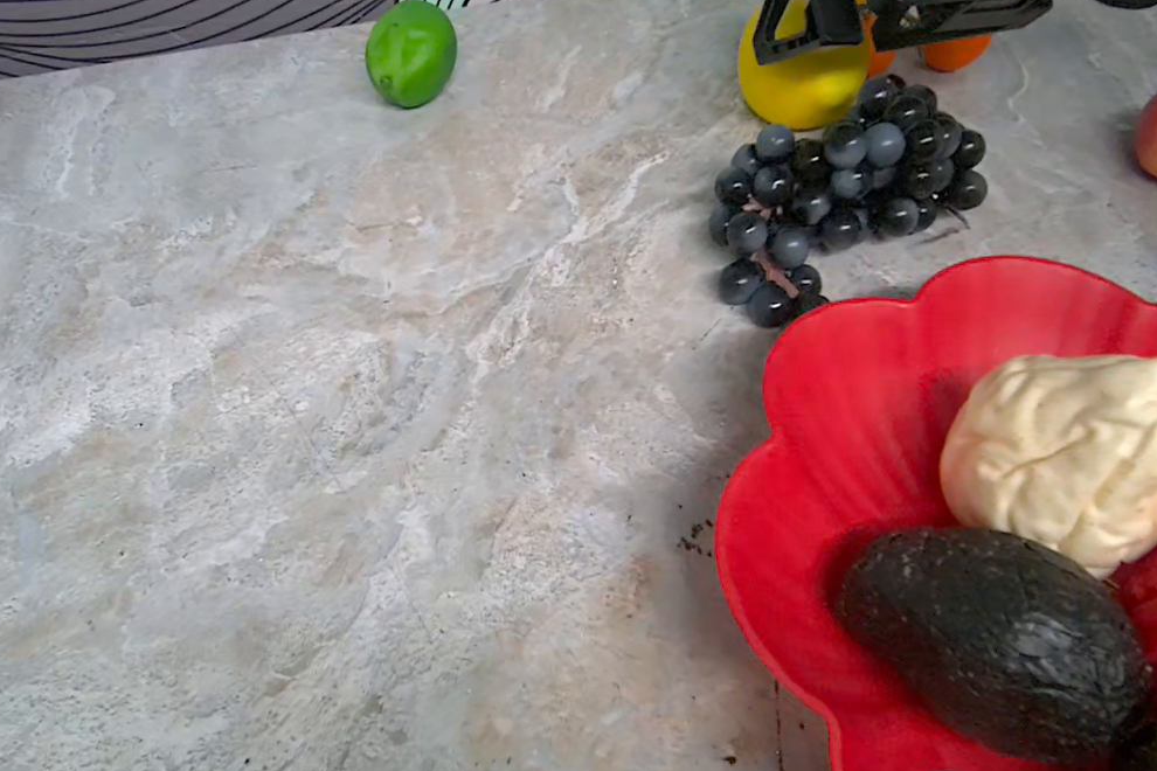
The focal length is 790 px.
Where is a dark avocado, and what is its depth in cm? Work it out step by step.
Location: (990, 622)
Opposite edges: (942, 722), (1055, 552)
Apparent size = √((1055 − 942)² + (722 − 552)²) = 204 px
Physical size ≈ 5.8 cm
Depth = focal length × physical size / apparent size = 790 × 5.8 / 204 = 22.5 cm
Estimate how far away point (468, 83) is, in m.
0.497
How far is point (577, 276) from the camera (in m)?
0.388
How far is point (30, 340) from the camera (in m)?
0.377
